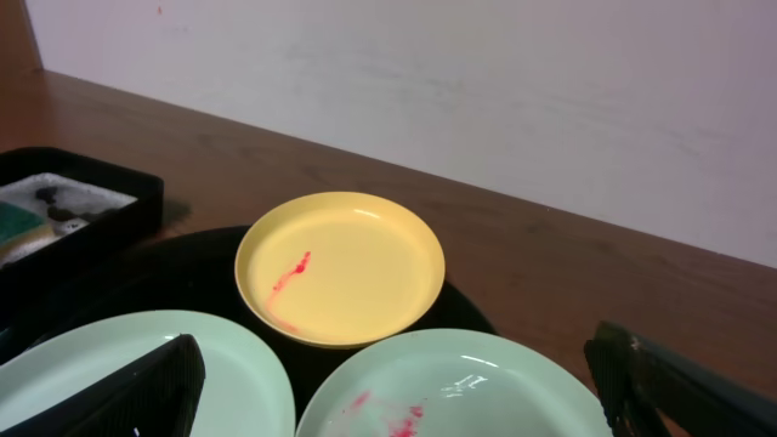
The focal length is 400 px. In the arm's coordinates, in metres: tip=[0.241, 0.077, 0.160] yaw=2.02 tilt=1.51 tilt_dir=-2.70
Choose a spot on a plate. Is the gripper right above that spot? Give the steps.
Plate: at (452, 382)
Spot straight below the gripper: below the picture
Offset right in the picture: about 0.066 m
Offset up in the picture: about 0.121 m
Picture right, in the arm's axes = (cos(yaw), sin(yaw)) = (cos(2.02), sin(2.02)) = (-0.434, 0.901)
Picture up, in the arm's axes = (-sin(yaw), cos(yaw)) = (-0.901, -0.434)
Move = offset right * picture right + offset up * picture up = 0.066 * (-0.434, 0.901) + 0.121 * (-0.901, -0.434) = (-0.138, 0.007) m
Goal = tip + move = (0.241, 0.077) + (-0.138, 0.007) = (0.103, 0.084) m
Length of the move = sqrt((-0.138)^2 + 0.007^2) = 0.138 m
Lined up (within 0.02 m)? 0.138 >= 0.02, so no
